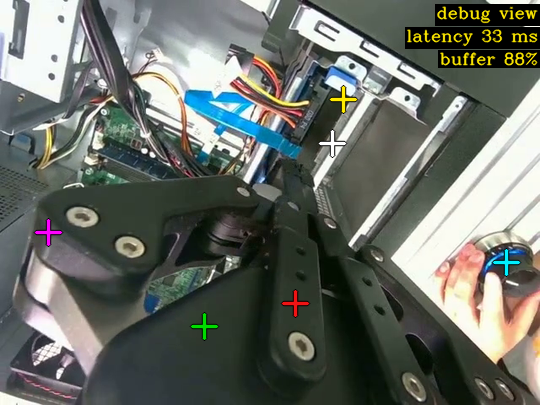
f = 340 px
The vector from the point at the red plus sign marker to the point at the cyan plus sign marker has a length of 41.1 cm.
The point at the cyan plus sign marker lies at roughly 37.9 cm from the camera.
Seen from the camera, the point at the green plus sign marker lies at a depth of 6.6 cm.
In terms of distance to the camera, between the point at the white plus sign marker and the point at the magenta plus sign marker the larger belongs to the point at the white plus sign marker.
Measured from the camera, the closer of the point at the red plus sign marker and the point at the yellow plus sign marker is the point at the red plus sign marker.
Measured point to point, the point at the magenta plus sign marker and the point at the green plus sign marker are 3.5 cm apart.
